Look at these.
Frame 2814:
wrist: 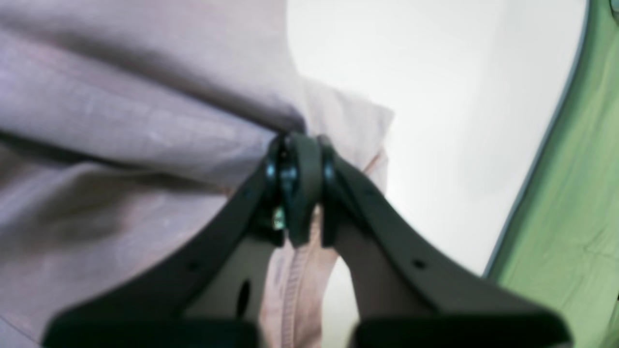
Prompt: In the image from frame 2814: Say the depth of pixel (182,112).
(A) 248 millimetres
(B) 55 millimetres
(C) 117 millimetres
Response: (C) 117 millimetres

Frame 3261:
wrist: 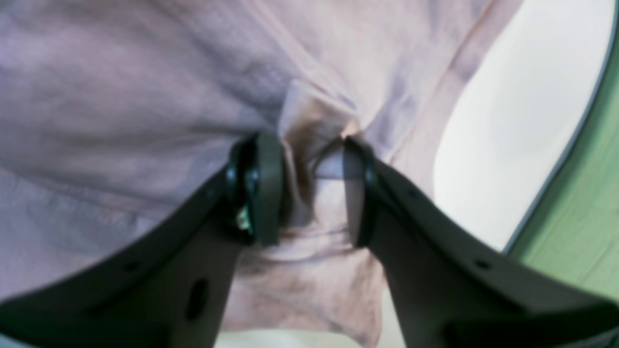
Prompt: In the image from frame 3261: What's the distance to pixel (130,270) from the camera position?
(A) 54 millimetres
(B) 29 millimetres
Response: (A) 54 millimetres

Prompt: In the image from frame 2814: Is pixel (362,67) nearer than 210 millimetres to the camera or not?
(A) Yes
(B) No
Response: (A) Yes

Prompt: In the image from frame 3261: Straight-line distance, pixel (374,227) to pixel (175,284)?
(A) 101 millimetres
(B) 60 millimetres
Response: (B) 60 millimetres

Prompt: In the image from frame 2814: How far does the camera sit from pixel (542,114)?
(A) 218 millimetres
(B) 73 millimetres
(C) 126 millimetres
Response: (A) 218 millimetres

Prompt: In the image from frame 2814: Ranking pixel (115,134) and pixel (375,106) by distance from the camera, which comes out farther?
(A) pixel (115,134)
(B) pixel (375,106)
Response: (B) pixel (375,106)

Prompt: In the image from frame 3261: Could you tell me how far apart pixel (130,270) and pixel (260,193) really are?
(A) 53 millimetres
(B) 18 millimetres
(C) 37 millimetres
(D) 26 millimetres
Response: (C) 37 millimetres

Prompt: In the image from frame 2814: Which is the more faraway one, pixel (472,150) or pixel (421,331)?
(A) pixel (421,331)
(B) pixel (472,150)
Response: (B) pixel (472,150)

